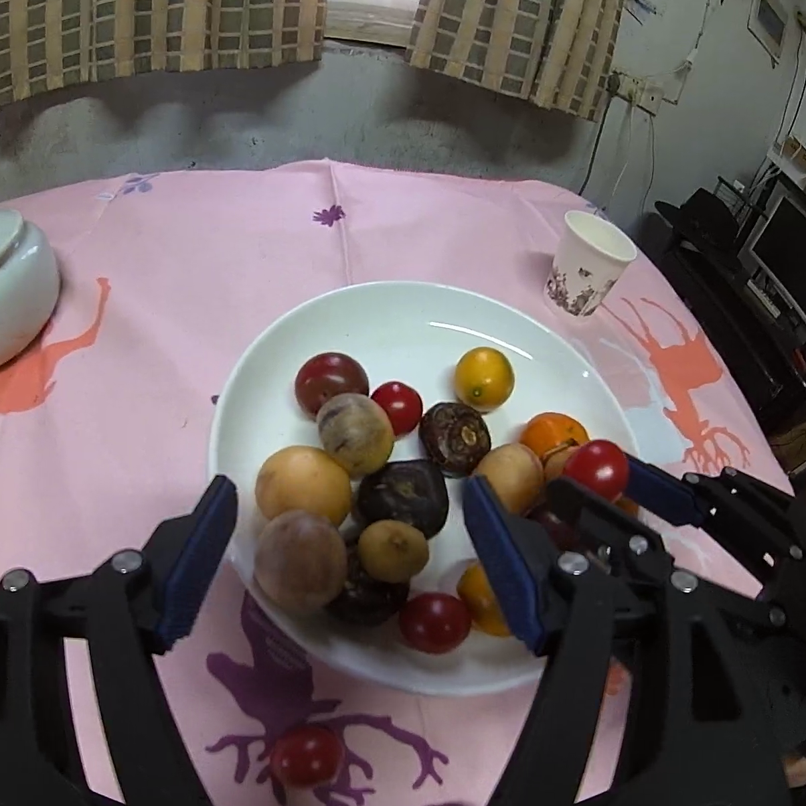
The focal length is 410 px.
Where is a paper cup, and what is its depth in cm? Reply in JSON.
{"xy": [590, 270], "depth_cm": 28.7}
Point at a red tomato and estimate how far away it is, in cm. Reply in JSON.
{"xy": [595, 469], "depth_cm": 13.6}
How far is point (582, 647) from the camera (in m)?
0.050
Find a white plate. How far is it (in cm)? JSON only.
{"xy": [416, 304], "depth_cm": 28.3}
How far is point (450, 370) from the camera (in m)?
0.271
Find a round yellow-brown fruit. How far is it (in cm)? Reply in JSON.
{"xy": [354, 434], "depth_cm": 18.2}
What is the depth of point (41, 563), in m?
0.155
